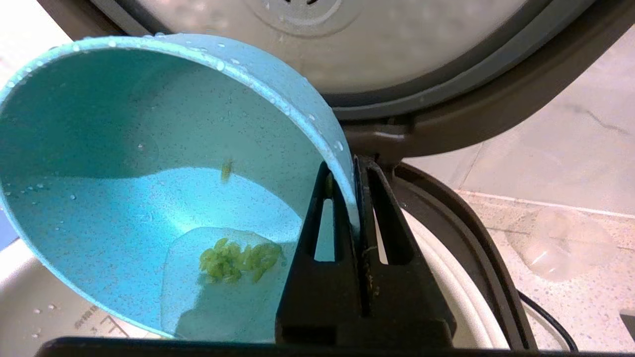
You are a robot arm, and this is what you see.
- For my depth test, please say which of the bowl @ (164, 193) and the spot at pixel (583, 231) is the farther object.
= spot at pixel (583, 231)
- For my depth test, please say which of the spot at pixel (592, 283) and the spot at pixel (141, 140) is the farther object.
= spot at pixel (592, 283)
